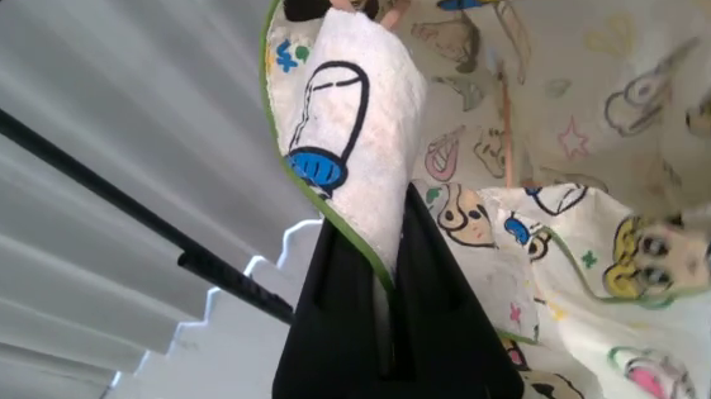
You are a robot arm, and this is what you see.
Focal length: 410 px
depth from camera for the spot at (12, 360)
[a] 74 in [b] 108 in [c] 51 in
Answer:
[c]
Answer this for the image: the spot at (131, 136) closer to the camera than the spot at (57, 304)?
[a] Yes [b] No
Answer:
[a]
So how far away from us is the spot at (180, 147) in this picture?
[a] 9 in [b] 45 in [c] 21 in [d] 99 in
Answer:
[b]
